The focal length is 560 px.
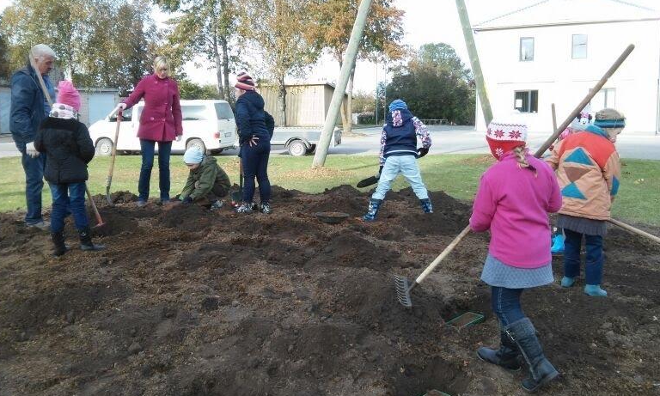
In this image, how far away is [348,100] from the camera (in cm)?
3279

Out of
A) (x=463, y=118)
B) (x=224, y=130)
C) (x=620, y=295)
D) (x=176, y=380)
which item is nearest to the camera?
(x=176, y=380)

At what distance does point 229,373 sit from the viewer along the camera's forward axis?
324cm

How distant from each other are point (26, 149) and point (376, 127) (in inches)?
1871

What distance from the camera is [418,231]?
674 cm

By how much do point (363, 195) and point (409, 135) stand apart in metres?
1.99

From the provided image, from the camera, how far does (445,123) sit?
62.2m

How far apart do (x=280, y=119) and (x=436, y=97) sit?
94.9 feet

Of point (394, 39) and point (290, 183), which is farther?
point (394, 39)

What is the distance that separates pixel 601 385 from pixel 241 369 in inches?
82.3

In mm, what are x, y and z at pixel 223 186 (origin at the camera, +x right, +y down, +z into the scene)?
(-1607, -168, 8458)

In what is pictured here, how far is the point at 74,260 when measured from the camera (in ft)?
17.9

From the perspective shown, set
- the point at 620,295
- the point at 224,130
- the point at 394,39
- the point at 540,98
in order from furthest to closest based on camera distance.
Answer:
1. the point at 540,98
2. the point at 394,39
3. the point at 224,130
4. the point at 620,295

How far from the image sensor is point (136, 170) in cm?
1389

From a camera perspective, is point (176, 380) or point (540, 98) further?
point (540, 98)

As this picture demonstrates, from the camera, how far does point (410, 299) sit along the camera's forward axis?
403 centimetres

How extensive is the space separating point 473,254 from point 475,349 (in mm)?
2234

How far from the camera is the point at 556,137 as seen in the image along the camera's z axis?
4.03m

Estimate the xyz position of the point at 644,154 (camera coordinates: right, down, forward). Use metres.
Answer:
(10.38, -1.44, 18.52)

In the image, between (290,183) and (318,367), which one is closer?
(318,367)

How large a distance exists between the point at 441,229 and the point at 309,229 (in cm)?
162

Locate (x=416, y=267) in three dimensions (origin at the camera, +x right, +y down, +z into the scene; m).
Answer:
(0.81, 0.66, 5.30)

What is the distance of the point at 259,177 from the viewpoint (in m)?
7.67
